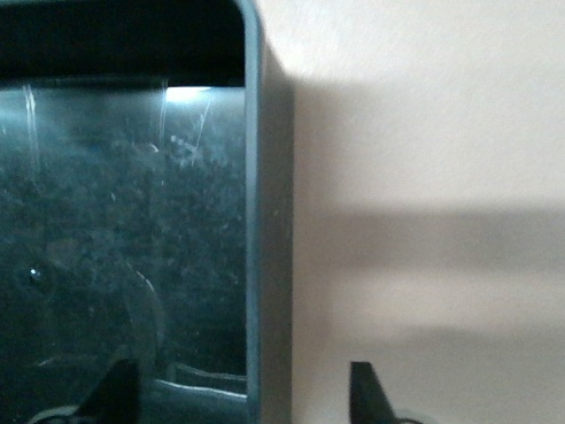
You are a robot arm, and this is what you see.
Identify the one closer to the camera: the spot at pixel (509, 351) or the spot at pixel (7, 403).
The spot at pixel (509, 351), it seems.

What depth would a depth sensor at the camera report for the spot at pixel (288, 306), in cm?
That's 20.9 cm.

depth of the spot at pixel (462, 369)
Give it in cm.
21.7 cm from the camera.

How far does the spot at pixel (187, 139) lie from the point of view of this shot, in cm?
That's 22.8 cm.

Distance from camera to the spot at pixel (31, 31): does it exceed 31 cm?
No.

